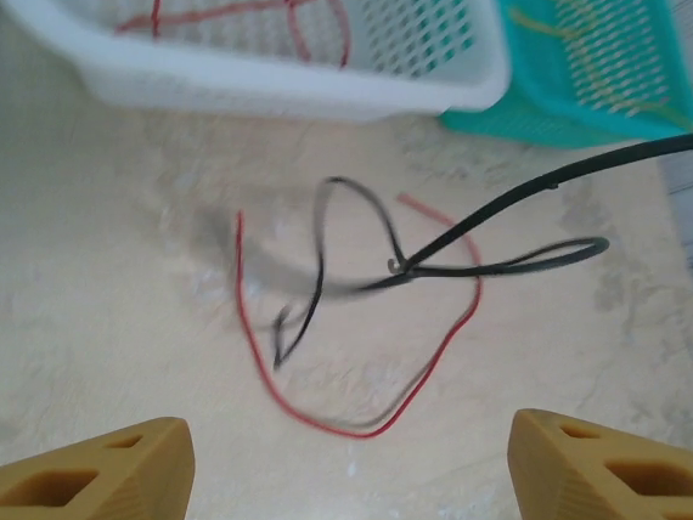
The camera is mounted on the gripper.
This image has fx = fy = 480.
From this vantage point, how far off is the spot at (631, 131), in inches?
14.4 inches
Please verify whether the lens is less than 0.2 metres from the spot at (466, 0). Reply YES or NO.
NO
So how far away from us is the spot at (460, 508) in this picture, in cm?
33.4 centimetres
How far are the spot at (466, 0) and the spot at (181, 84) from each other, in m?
0.207 metres
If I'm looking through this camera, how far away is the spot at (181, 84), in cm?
19.0 centimetres
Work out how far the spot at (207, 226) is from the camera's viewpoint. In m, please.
0.283 metres
